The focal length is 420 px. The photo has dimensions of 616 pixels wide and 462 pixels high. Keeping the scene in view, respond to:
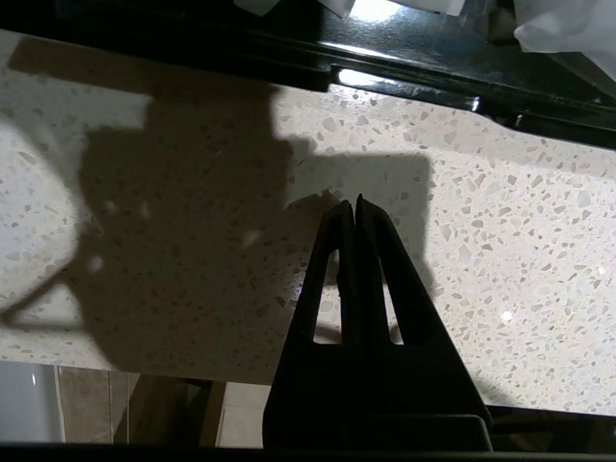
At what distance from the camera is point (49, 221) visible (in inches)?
6.15

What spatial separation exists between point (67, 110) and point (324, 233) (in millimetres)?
96

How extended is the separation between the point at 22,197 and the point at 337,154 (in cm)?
11.5

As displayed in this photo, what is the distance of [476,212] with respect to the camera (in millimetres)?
163

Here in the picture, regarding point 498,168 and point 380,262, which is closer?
point 380,262

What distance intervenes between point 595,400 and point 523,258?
0.341 feet

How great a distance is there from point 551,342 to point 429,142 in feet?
0.390

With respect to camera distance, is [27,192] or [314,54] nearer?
[314,54]

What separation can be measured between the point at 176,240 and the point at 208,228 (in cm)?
1.4

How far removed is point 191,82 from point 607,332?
0.213 meters

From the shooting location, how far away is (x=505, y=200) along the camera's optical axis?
0.161 metres

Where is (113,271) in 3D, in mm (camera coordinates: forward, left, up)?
(166, 77, -16)

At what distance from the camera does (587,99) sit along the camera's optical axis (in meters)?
0.136

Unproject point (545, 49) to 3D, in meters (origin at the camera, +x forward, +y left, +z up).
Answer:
(0.107, -0.062, 0.048)

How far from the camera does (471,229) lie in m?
0.166

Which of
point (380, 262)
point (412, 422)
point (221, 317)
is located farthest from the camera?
point (221, 317)

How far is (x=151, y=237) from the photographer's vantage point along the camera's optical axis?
161mm

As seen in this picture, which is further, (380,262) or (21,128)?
(21,128)

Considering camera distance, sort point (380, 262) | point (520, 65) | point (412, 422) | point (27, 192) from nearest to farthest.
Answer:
point (412, 422), point (380, 262), point (520, 65), point (27, 192)

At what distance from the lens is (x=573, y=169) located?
157mm

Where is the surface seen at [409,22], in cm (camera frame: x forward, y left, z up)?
(12.6, -3.1, 6.3)

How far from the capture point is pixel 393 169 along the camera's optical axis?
0.505 ft

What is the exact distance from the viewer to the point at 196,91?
13.9cm
